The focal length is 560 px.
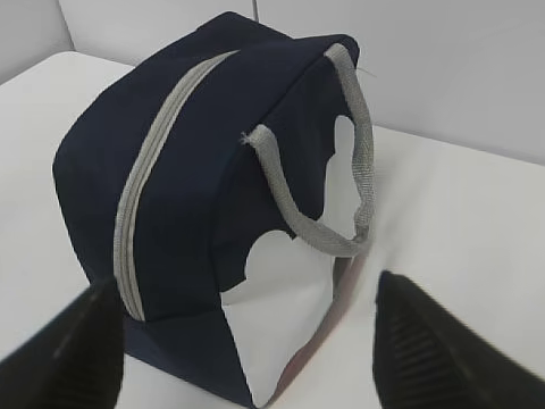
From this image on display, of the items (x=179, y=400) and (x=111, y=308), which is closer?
(x=111, y=308)

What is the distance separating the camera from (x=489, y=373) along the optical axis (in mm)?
82

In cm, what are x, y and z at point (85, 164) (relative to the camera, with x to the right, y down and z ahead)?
(-11.3, -2.4, 33.3)

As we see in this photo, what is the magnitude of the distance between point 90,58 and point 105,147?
65.1 centimetres

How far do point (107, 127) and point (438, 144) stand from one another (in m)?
0.407

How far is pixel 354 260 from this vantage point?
513 mm

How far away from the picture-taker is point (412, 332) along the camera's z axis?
0.320 ft

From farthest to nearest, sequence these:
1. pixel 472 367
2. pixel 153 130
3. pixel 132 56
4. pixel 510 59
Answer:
pixel 132 56 > pixel 510 59 > pixel 153 130 > pixel 472 367

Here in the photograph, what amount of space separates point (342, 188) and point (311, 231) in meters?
0.092

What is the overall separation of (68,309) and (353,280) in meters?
0.413

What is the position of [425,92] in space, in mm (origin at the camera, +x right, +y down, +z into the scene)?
(166, -122, 616)

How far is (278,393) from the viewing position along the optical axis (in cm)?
42.3

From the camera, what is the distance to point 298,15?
647 millimetres

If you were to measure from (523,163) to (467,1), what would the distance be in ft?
0.572

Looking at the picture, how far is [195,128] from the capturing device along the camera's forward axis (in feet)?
1.047

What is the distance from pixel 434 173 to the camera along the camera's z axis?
1.943 feet

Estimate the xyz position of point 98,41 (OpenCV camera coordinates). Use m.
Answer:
(-0.291, -0.273, 0.924)

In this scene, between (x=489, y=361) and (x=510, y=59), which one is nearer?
(x=489, y=361)

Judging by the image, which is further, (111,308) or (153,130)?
(153,130)

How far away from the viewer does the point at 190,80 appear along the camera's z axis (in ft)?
1.131

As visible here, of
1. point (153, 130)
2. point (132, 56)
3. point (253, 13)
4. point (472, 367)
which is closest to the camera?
point (472, 367)

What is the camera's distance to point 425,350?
0.093m

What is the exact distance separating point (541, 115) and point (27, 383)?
0.578 metres
